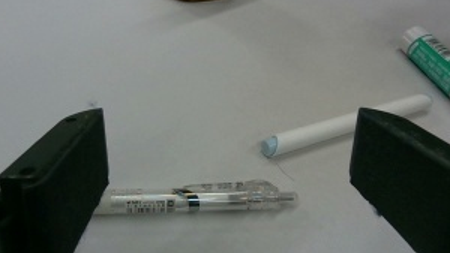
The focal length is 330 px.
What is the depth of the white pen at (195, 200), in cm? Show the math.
True span ≈ 1.3 cm
Opposite edges: (195, 185), (196, 210)
Span in pixels = √((196 − 195)² + (210 − 185)²) = 25 px
Distance = focal length × true span ÷ span in pixels = 330 × 1.3 ÷ 25 = 17.2 cm
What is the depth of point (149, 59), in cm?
25.3
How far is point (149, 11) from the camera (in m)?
0.304
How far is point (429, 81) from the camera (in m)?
0.280
